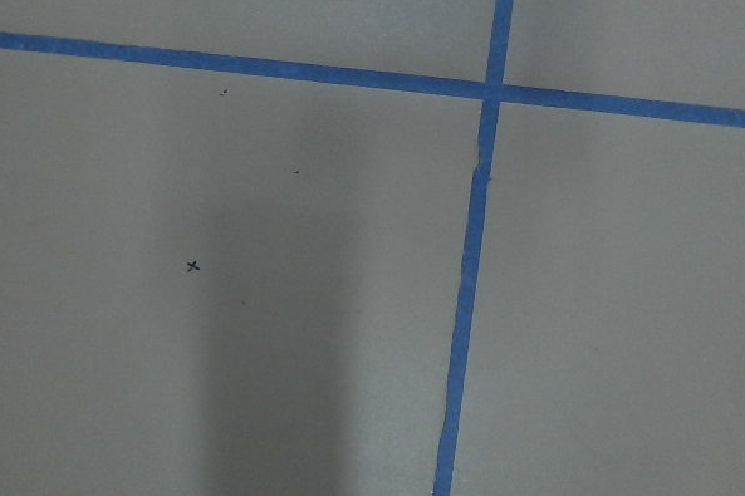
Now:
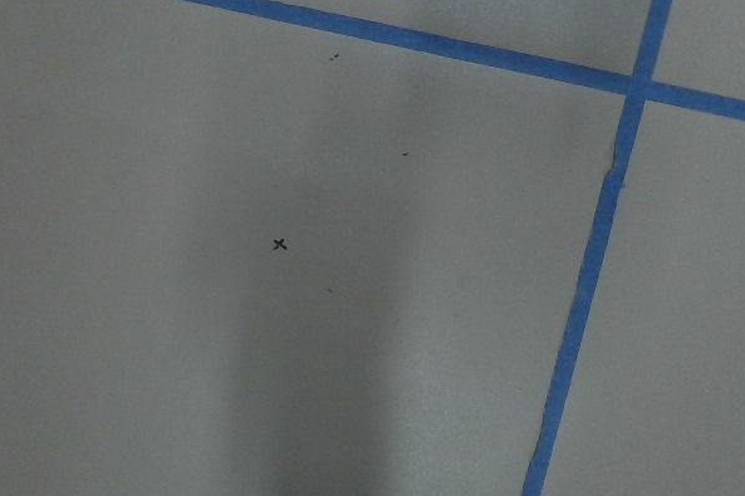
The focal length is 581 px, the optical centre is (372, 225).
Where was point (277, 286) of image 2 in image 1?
[195, 304]
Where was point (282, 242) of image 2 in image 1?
[194, 264]
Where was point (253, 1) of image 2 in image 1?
[145, 51]
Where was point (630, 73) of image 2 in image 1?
[483, 80]
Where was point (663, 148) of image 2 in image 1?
[521, 142]
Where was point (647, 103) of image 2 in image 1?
[502, 104]
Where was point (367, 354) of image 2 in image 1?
[284, 356]
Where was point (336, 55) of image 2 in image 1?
[225, 91]
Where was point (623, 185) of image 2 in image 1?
[490, 178]
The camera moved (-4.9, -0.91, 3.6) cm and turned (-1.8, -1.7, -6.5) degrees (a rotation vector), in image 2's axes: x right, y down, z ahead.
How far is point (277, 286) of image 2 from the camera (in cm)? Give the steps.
Same point in image 1: (195, 304)
Lens distortion: small
Corrected for the turn = (195, 304) rotated by (1.8, 1.7, 6.5) degrees = (208, 266)
Parallax in x = 208 − 277 = -69 px
Pixels from centre = 208 − 372 = -164 px
Depth = (focal length × move right − pixels from centre × move ahead) / parallax = (581 × (-4.9) − (-164) × 3.6) / (-69) = (-2846.9 − (-590.4)) / (-69) = -2256.5 / (-69) = 32.7 cm
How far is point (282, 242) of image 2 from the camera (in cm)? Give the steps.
Same point in image 1: (194, 264)
Lens distortion: small
Corrected for the turn = (194, 264) rotated by (1.8, 1.7, 6.5) degrees = (211, 226)
Parallax in x = 211 − 282 = -71 px
Pixels from centre = 211 − 372 = -161 px
Depth = (focal length × move right − pixels from centre × move ahead) / parallax = (581 × (-4.9) − (-161) × 3.6) / (-71) = (-2846.9 − (-579.6)) / (-71) = -2267.3 / (-71) = 31.9 cm
